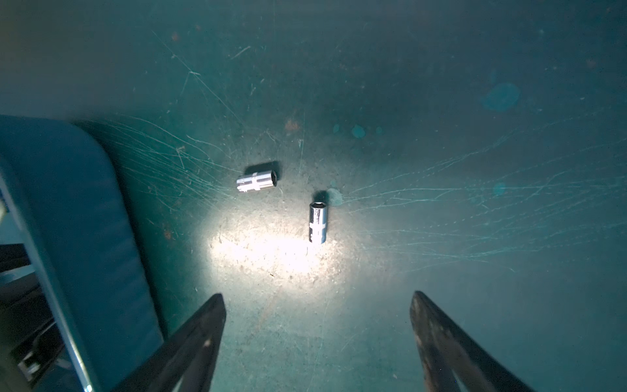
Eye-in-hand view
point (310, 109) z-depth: 14.6 cm
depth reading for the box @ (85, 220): 14.1 cm
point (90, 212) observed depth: 14.5 cm
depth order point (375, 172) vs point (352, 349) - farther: Point (352, 349)
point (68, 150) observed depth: 14.0 cm
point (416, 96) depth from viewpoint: 13.8 cm
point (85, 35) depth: 15.2 cm
